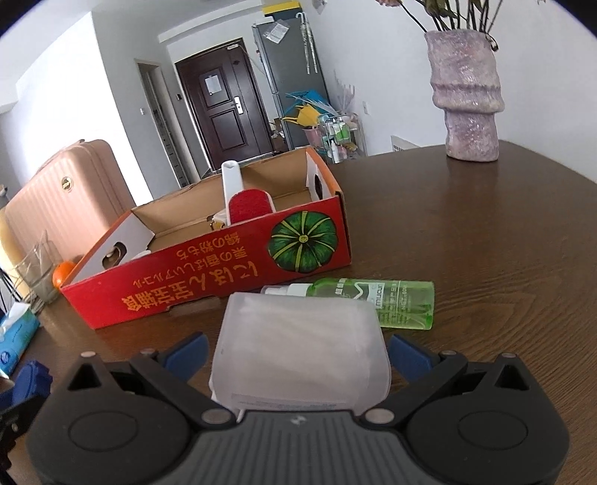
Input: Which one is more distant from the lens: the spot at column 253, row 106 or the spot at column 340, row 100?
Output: The spot at column 253, row 106 is the farther one.
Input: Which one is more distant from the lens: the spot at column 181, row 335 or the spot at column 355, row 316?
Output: The spot at column 181, row 335 is the farther one.
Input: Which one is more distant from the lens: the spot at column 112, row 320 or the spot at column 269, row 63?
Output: The spot at column 269, row 63 is the farther one.
